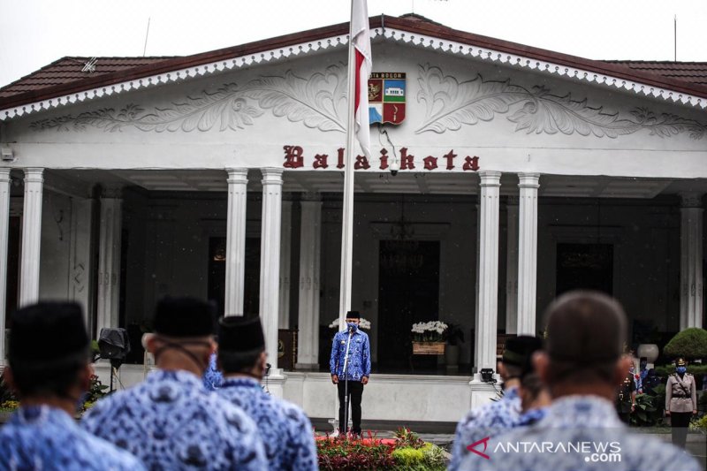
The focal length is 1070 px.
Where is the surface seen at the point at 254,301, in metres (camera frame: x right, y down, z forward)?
(-2.59, 1.73, 28.00)

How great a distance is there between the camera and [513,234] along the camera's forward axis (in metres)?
24.6

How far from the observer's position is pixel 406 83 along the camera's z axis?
1973 centimetres

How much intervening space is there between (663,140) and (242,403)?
1601cm

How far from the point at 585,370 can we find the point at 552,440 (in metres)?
0.25

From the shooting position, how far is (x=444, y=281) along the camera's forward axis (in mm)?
28266

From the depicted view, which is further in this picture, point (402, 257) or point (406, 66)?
point (402, 257)

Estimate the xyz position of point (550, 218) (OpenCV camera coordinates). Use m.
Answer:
(5.08, -0.43, 27.73)

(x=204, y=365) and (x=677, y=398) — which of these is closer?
(x=204, y=365)

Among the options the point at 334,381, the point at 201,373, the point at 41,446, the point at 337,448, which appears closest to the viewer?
the point at 41,446

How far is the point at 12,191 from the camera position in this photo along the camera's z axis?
83.9 ft

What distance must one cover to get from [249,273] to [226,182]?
491 centimetres

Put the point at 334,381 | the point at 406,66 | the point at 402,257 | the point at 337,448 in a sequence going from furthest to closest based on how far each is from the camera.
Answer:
the point at 402,257
the point at 406,66
the point at 334,381
the point at 337,448

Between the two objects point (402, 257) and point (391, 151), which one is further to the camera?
point (402, 257)

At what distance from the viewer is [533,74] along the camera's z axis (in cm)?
1955

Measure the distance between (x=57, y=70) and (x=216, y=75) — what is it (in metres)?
7.02

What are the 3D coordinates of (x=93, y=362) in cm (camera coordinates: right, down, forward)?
(-536, 262, 2211)

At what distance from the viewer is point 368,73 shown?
17375 mm

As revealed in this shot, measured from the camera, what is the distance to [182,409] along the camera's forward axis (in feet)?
13.1

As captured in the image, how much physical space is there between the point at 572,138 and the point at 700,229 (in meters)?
5.91

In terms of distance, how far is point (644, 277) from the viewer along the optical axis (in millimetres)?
27641

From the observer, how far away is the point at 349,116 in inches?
667

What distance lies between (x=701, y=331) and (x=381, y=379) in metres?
6.23
